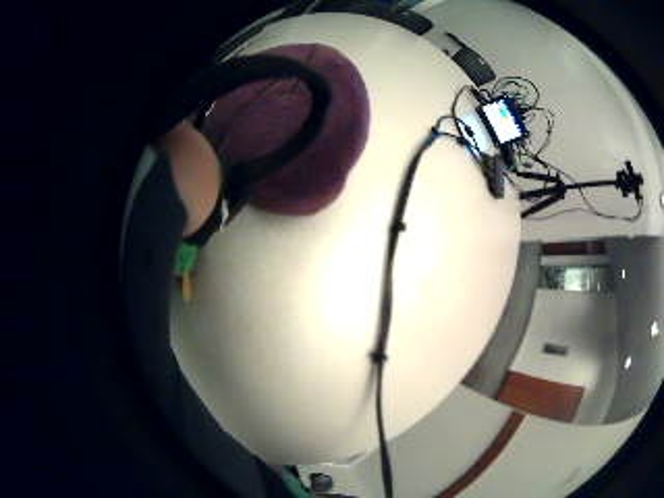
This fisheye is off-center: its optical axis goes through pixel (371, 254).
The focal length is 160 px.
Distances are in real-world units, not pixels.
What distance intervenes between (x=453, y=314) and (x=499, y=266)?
17.4cm

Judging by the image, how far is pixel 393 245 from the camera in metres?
0.140

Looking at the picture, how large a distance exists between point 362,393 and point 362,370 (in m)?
0.041

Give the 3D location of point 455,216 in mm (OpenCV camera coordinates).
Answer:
(106, -48, 181)

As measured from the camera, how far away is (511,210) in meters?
0.299

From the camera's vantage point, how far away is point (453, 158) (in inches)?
6.97

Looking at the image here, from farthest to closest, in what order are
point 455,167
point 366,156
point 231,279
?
1. point 455,167
2. point 366,156
3. point 231,279

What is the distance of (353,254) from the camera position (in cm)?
12.7

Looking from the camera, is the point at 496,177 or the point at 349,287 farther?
the point at 496,177

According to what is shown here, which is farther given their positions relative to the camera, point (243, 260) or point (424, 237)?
point (424, 237)

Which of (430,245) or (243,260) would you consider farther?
(430,245)

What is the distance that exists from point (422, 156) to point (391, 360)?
8.86 inches

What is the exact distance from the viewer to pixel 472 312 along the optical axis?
223mm

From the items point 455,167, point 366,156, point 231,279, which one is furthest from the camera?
point 455,167

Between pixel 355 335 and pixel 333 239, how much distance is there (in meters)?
0.088

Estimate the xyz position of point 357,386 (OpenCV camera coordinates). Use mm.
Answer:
(-15, 147, 139)

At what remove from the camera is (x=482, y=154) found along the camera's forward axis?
213 mm

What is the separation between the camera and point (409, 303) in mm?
155

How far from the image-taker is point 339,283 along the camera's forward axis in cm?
12.3

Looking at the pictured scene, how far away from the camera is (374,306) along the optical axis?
0.140 m

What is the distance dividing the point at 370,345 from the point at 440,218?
0.155 meters

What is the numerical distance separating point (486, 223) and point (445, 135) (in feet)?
0.511

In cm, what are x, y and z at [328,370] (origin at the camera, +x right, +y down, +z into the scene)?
(-4.0, 10.9, 12.2)
